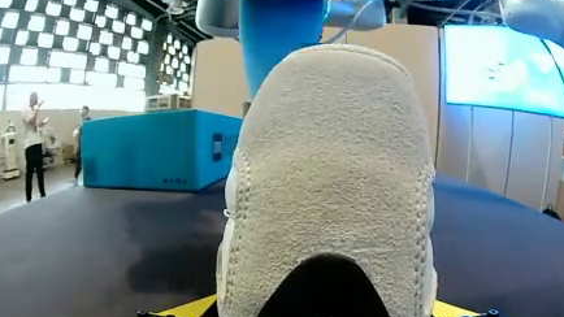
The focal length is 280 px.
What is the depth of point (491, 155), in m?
2.113
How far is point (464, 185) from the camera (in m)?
0.662
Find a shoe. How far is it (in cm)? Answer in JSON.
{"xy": [332, 174], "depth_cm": 8.3}
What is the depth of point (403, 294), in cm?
7.8
